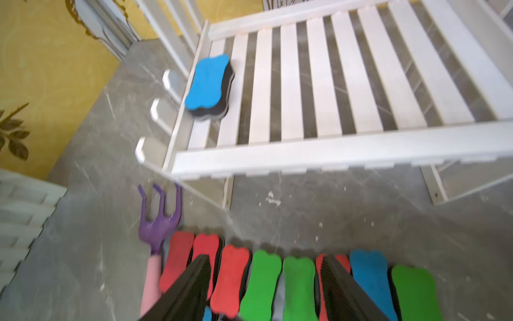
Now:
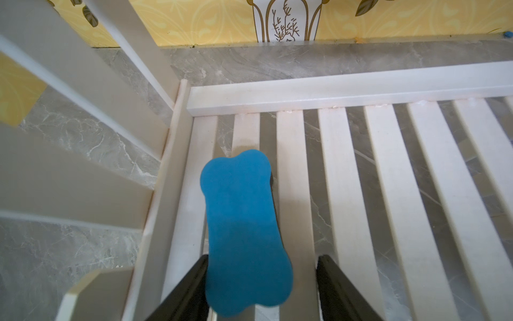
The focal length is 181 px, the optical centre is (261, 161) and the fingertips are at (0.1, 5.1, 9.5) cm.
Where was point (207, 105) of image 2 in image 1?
[218, 31]
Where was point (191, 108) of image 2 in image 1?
[210, 34]
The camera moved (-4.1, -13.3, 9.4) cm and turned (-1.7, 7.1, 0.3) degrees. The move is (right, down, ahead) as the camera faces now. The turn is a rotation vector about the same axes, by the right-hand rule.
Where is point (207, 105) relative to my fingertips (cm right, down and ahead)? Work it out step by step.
In image 1: (218, 31)
Lens distortion: small, but non-square pixels can throw off triangulation
Estimated depth ≈ 13.5 cm
Right of the camera ≈ -4.1 cm
Down from the camera ≈ -4.0 cm
From the fingertips = (right, down, depth) - fingertips = (-4.1, -4.0, 13.5) - (0.1, 5.1, 9.5) = (-4.2, -9.1, 4.0) cm
Is that point where the fingertips would close? no
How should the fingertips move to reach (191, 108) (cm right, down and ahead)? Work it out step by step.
In image 1: (210, 34)
Lens distortion: small, but non-square pixels can throw off triangulation
Estimated depth ≈ 13.5 cm
Right of the camera ≈ -5.2 cm
Down from the camera ≈ -3.7 cm
From the fingertips = (right, down, depth) - fingertips = (-5.2, -3.7, 13.5) - (0.1, 5.1, 9.5) = (-5.3, -8.8, 4.0) cm
Is that point where the fingertips would close? no
